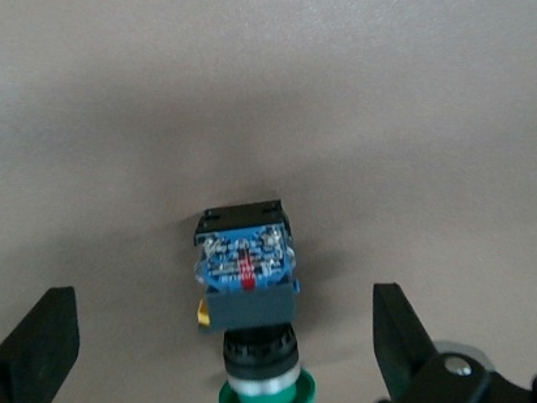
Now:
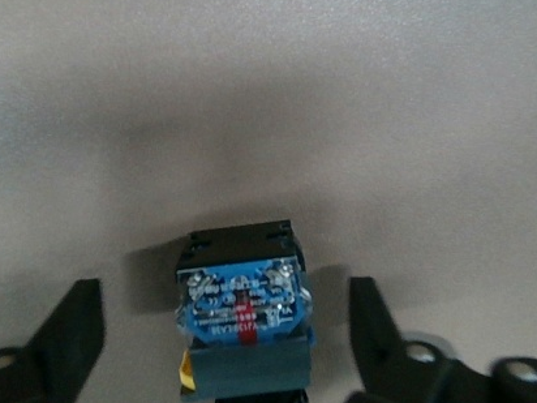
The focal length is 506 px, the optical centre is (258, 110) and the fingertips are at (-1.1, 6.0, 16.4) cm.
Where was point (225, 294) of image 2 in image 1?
[231, 252]
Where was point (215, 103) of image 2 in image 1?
[224, 111]
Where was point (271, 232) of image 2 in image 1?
[266, 208]
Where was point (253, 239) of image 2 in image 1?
[252, 213]
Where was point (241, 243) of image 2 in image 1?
[243, 215]
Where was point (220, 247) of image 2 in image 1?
[227, 218]
